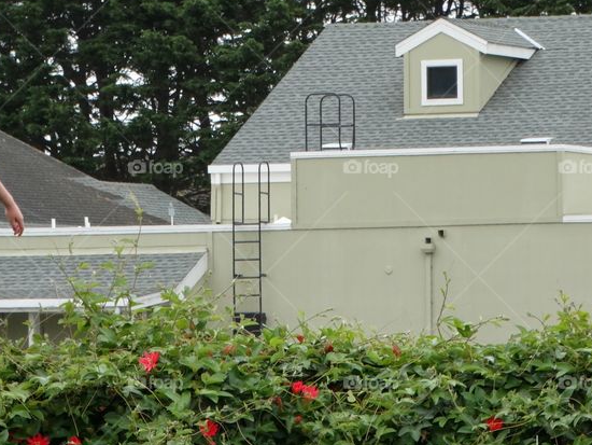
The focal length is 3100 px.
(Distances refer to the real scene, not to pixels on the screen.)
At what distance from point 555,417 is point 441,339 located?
4.11 ft

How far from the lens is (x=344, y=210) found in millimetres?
48183

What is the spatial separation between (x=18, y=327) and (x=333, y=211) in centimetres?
598

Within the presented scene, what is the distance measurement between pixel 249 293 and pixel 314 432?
3689 centimetres

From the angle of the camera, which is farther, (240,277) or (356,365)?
(240,277)

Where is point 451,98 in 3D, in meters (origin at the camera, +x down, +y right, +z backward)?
(-2.39, 3.00, -59.72)

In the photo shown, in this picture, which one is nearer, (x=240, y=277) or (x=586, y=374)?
(x=586, y=374)

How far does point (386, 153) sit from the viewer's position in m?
47.5

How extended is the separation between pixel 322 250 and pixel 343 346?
3510 cm

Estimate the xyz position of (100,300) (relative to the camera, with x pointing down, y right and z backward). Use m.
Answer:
(0.35, -0.88, -13.97)

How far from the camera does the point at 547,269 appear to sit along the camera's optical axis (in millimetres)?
46658

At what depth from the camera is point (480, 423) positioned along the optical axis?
41.1 feet

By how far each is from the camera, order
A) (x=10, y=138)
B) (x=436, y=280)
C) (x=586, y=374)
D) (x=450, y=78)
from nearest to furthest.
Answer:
(x=586, y=374) < (x=436, y=280) < (x=450, y=78) < (x=10, y=138)

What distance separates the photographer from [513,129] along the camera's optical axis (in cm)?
5804

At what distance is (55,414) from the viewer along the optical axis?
1312 cm

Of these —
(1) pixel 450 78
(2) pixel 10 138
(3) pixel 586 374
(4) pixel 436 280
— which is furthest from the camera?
(2) pixel 10 138

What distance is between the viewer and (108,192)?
74655 mm

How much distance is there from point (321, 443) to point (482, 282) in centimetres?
3466

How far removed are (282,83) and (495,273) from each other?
61.7 ft

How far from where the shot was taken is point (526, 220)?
46.8 m

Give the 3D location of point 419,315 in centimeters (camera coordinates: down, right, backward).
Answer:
(144, 191, -4809)

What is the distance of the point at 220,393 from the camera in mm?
12731
